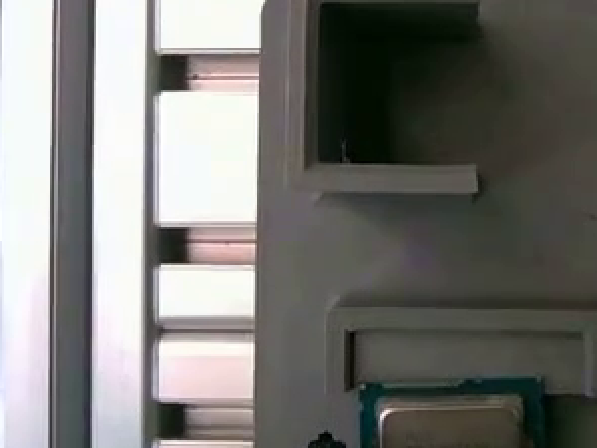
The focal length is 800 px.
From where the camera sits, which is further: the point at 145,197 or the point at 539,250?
the point at 145,197

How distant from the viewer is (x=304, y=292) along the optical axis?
17.7 cm

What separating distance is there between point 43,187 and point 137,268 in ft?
0.094

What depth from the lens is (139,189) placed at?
19.1 cm

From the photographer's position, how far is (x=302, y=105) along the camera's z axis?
0.136 metres

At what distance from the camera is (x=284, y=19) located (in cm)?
17.7

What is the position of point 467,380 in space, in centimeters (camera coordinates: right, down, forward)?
(3.4, 3.2, 16.2)

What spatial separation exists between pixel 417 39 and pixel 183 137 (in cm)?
5.9

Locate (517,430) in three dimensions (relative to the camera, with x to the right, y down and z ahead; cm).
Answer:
(4.4, 4.1, 15.7)

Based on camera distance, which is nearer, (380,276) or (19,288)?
(380,276)

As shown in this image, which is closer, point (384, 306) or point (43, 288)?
point (384, 306)

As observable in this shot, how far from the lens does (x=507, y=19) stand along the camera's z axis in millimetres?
166

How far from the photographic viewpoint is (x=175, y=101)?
0.188 meters

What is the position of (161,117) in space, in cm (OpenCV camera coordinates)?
(-3.1, -2.5, 18.9)

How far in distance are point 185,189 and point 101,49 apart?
0.126 feet

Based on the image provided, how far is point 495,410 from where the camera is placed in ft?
0.516

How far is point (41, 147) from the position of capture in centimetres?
19.4

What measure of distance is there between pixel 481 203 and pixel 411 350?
0.113 feet

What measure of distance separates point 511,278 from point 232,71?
8.0 centimetres

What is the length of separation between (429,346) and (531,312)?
0.073 feet

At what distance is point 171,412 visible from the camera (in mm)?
194
